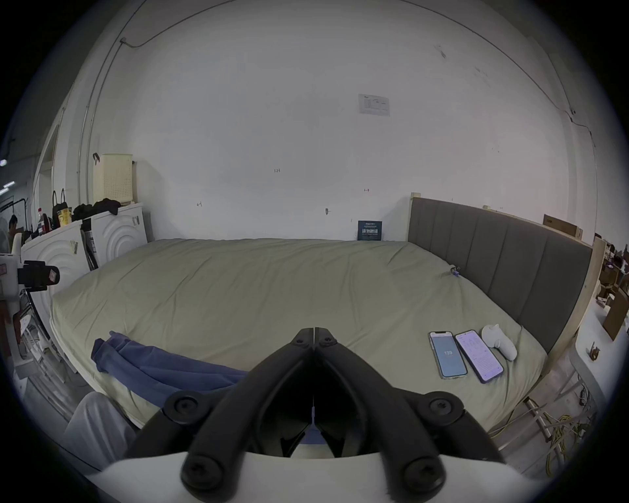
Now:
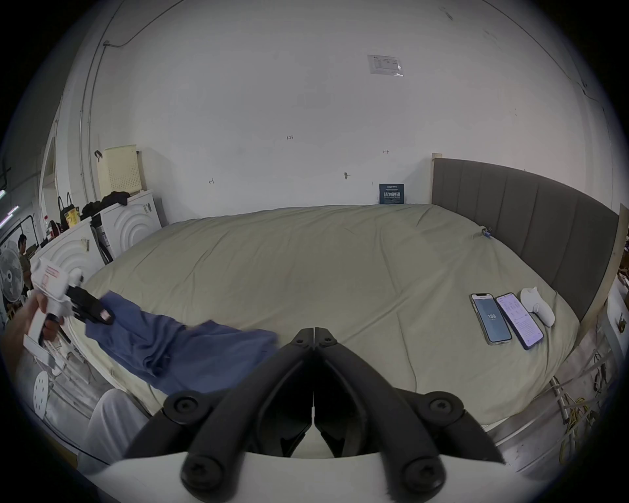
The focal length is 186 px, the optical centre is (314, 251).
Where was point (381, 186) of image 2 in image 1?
[360, 222]
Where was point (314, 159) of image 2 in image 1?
[298, 193]
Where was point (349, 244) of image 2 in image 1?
[320, 281]
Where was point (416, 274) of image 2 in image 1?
[378, 312]
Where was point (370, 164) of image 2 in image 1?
[350, 201]
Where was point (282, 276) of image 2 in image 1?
[255, 307]
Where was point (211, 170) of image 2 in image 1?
[200, 193]
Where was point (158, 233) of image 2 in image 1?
[144, 248]
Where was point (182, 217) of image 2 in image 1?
[168, 235]
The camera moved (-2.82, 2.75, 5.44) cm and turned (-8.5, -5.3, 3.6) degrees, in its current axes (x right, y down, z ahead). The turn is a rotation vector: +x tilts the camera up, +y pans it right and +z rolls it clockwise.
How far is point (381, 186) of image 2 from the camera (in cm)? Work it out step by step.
Same point in image 1: (360, 222)
Lens distortion: small
Without the rotation = (360, 222) rotated by (8.5, 5.3, -3.6) degrees = (378, 188)
Shift in x = 378 - 381 = -3 px, too small to triangulate
Depth by eye: about 114.1 cm
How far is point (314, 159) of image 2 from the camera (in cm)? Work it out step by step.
Same point in image 1: (298, 193)
Lens distortion: too large to triangulate
Depth by eye: about 110.3 cm
